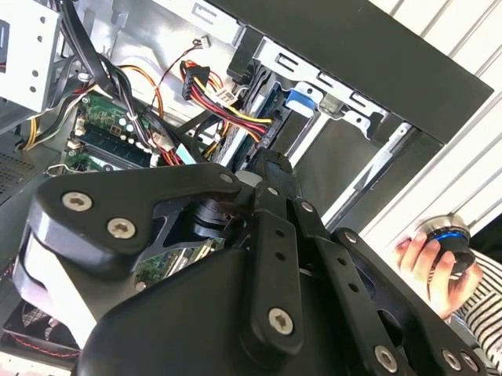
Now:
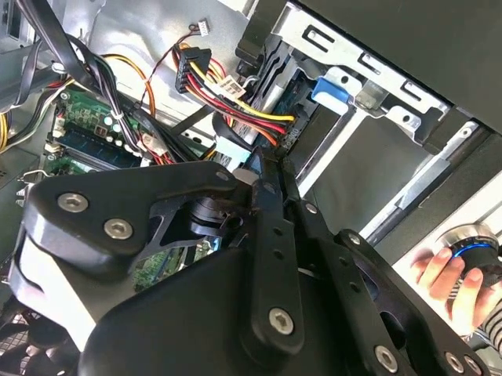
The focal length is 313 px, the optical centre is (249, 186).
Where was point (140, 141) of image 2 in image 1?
[150, 139]
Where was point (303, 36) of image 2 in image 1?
[276, 60]
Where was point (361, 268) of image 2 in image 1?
on the gripper
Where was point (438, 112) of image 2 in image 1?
[379, 115]
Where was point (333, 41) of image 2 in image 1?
[297, 64]
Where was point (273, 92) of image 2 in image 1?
[257, 100]
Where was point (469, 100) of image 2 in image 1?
[399, 107]
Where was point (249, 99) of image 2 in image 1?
[241, 105]
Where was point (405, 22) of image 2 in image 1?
[347, 51]
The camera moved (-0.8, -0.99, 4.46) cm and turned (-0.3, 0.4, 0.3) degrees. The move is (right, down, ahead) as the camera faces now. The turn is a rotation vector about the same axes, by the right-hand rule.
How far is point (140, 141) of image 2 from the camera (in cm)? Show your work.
Match in image 1: (150, 139)
Lens distortion: small
With the camera's turn undone = (150, 139) rotated by (0.3, -0.4, -0.3) degrees = (147, 138)
Parallax in x = 147 − 140 = 7 px, too small to triangulate
Estimated depth ≈ 25.4 cm
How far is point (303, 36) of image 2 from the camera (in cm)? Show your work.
Match in image 1: (276, 60)
Lens distortion: small
With the camera's turn undone = (276, 60) rotated by (0.3, -0.4, -0.3) degrees = (273, 58)
Parallax in x = 273 − 303 = -30 px
Pixels from centre = 273 − 249 = 24 px
Depth = (focal length × move right − pixels from centre × move ahead) ÷ parallax = (313 × (-0.8) − 24 × 4.46) ÷ (-30) = (-250.4 − 107.04) ÷ (-30) = -357.44 ÷ (-30) = 11.9 cm
